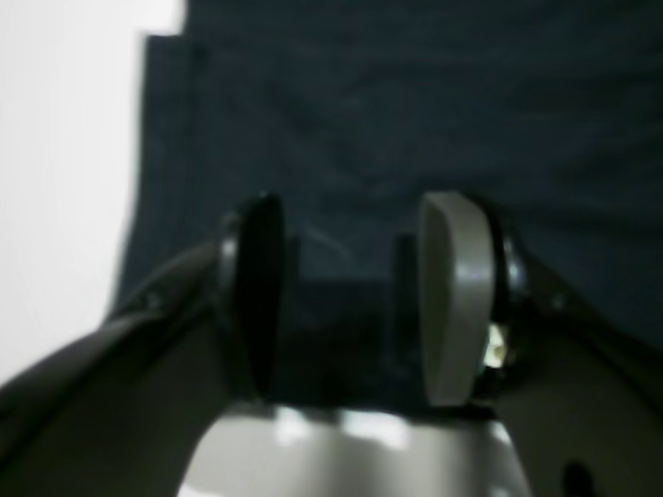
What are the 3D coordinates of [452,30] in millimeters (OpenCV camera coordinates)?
(44, -79, 174)

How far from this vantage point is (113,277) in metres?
0.187

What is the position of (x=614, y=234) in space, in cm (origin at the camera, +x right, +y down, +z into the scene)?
(9.3, -0.5, 15.3)

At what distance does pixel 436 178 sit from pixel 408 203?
0.042 feet

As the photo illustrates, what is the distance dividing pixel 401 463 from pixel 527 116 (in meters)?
0.125

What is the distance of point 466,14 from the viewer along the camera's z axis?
0.174 metres

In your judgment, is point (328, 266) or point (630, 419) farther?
point (328, 266)

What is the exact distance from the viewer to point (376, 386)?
0.535 feet

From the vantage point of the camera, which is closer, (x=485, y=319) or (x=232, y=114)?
(x=485, y=319)

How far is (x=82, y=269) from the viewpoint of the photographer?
0.191 meters

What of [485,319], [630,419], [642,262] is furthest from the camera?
[642,262]

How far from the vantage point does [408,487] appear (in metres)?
0.157

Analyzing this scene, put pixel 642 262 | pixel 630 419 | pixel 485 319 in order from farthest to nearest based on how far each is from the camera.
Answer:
1. pixel 642 262
2. pixel 485 319
3. pixel 630 419

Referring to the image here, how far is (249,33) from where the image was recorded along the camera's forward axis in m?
0.186

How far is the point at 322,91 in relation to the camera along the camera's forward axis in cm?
17.9

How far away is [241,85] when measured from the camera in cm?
18.4

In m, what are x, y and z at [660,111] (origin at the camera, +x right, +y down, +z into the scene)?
(0.111, -0.046, 0.156)

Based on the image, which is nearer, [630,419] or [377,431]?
[630,419]

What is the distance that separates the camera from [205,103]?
0.187 m

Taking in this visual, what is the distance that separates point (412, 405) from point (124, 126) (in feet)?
0.486

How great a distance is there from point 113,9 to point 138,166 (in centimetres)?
6.5

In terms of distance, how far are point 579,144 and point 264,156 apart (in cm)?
11.0
